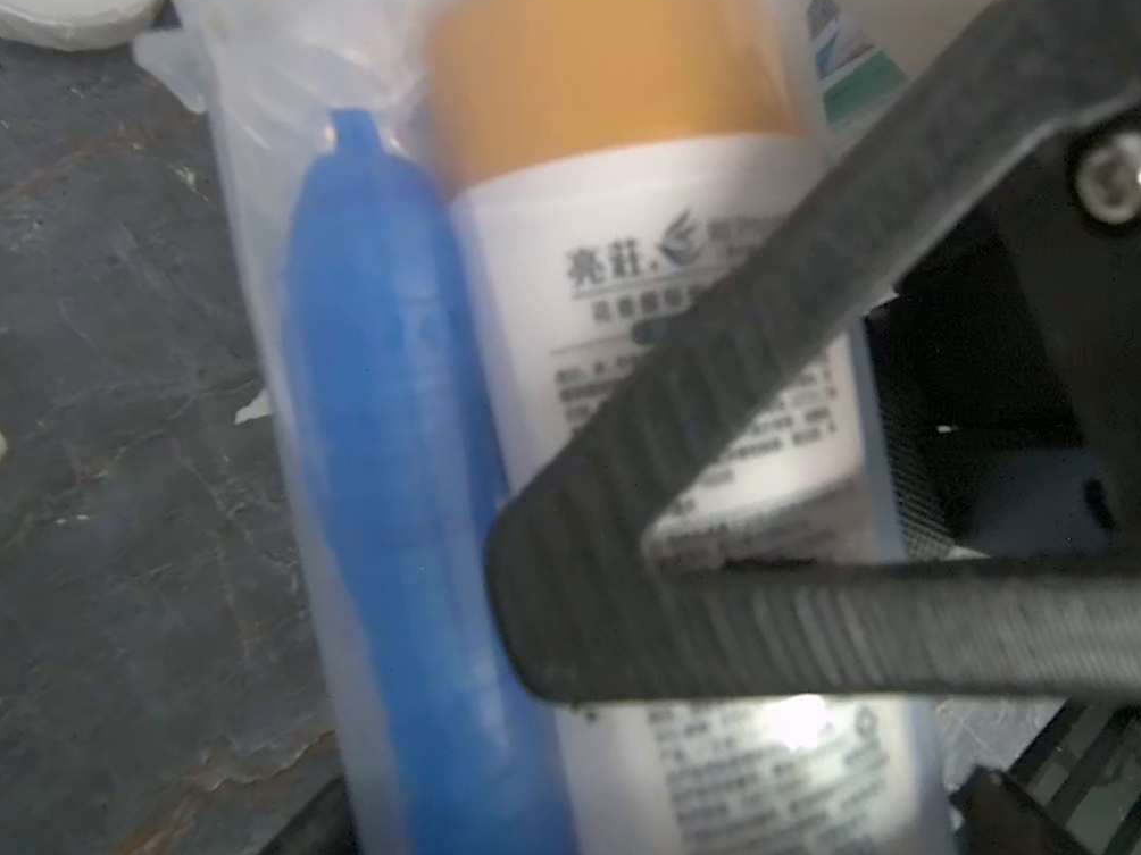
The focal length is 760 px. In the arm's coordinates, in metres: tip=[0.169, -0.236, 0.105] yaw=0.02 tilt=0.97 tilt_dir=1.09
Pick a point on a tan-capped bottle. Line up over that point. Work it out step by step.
Tan-capped bottle: at (679, 291)
Spot straight below the gripper: (665, 796)
Error right in the image: about -0.021 m
Error up in the image: about 0.047 m
Image right, in the arm's axes = (cos(yaw), sin(yaw)) = (cos(0.02), sin(0.02)) = (1.000, 0.020)
Image up, in the arm's axes = (-sin(yaw), cos(yaw)) = (-0.020, 1.000)
Move = error right * image right + error up * image up = -0.021 * (1.000, 0.020) + 0.047 * (-0.020, 1.000) = (-0.022, 0.047) m
New position = tip + move = (0.169, -0.236) + (-0.022, 0.047) = (0.147, -0.189) m
Length of the move = sqrt((-0.022)^2 + 0.047^2) = 0.052 m
Lined up to begin with (within 0.02 m)? 0.052 >= 0.02, so no
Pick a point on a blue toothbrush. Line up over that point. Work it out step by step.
Blue toothbrush: at (394, 408)
Spot straight below the gripper: (665, 796)
Error right in the image: about -0.042 m
Error up in the image: about 0.037 m
Image right, in the arm's axes = (cos(yaw), sin(yaw)) = (cos(0.02), sin(0.02)) = (1.000, 0.020)
Image up, in the arm's axes = (-sin(yaw), cos(yaw)) = (-0.020, 1.000)
Move = error right * image right + error up * image up = -0.042 * (1.000, 0.020) + 0.037 * (-0.020, 1.000) = (-0.043, 0.036) m
New position = tip + move = (0.169, -0.236) + (-0.043, 0.036) = (0.126, -0.200) m
Length of the move = sqrt((-0.043)^2 + 0.036^2) = 0.056 m
Lined up to begin with (within 0.02 m)? 0.056 >= 0.02, so no
